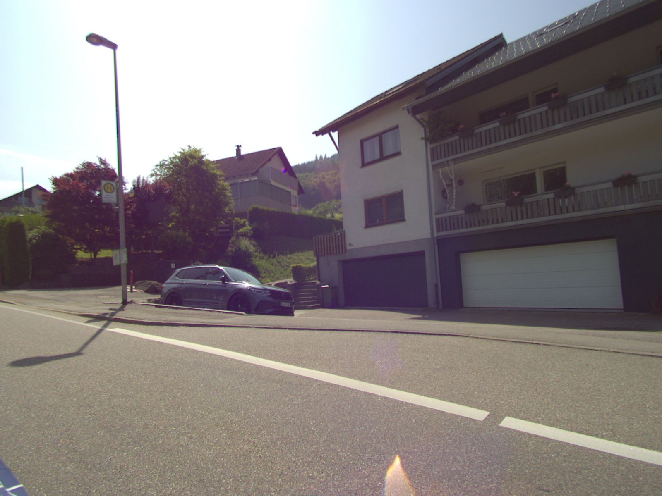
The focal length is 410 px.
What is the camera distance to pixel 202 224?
29.1 meters

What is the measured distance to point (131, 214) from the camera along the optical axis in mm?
26866

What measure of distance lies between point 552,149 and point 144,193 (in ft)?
73.3

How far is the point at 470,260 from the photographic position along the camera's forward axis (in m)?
15.5

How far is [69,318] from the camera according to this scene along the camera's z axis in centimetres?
998

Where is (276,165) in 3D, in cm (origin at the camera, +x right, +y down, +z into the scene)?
(-605, -892, 4545)

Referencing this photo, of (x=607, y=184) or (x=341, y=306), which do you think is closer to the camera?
(x=607, y=184)

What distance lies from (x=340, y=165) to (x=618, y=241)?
1156 cm

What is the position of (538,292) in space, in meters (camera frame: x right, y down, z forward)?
(6.72, 1.39, 13.78)

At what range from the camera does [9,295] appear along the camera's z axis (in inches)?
645

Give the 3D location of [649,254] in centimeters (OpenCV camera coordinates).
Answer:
(844, 17, 1146)

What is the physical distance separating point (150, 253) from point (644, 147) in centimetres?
2507

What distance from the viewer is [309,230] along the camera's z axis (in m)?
38.4

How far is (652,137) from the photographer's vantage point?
1266cm

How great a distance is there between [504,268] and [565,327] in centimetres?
457

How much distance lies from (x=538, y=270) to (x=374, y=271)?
7.00m

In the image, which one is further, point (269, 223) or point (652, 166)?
point (269, 223)

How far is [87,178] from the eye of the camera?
2416 cm

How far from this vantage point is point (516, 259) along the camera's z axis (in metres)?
14.3

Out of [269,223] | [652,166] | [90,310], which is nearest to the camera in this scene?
[90,310]

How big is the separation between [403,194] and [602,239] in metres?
7.49

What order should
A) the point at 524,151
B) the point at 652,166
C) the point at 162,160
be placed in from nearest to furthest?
the point at 652,166
the point at 524,151
the point at 162,160

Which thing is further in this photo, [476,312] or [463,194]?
[463,194]
